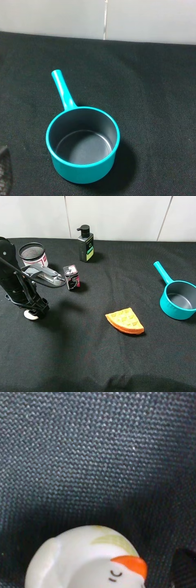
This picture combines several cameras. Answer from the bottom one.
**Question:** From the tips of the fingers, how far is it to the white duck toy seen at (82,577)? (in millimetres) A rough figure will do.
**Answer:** 22

